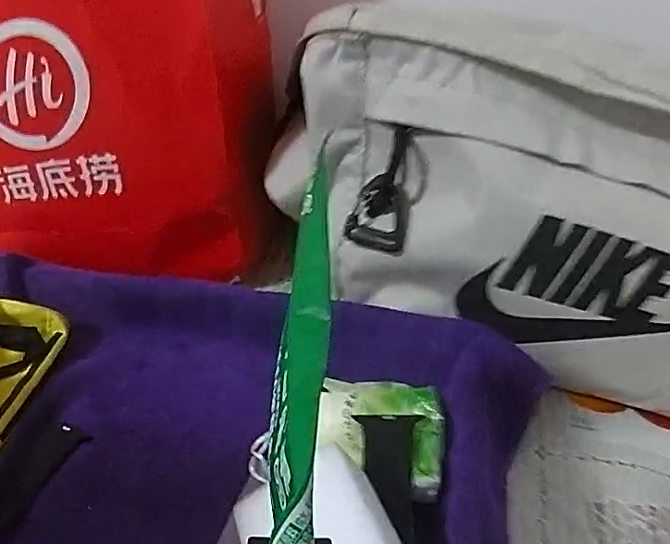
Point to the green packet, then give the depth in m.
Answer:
(305, 373), 0.092 m

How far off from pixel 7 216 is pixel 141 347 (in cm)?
14.3

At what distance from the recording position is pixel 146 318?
1.070 feet

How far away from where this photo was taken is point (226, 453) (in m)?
0.261

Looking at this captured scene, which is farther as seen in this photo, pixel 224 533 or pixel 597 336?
pixel 597 336

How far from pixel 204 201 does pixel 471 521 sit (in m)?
0.229

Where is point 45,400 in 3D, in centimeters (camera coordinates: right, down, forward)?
(-16.0, 6.5, 28.1)

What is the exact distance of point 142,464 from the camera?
10.03 inches

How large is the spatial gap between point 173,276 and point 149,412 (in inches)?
4.13

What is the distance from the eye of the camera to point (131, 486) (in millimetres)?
244

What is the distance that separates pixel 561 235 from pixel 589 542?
5.67 inches

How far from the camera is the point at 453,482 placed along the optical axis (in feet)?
0.729

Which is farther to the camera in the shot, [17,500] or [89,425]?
[89,425]

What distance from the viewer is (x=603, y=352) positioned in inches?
10.69

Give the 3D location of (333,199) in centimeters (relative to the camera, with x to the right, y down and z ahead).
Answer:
(0.0, -4.0, 30.9)

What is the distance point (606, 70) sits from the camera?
0.260 metres

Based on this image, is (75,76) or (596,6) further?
(596,6)

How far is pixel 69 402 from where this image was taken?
28.5 centimetres
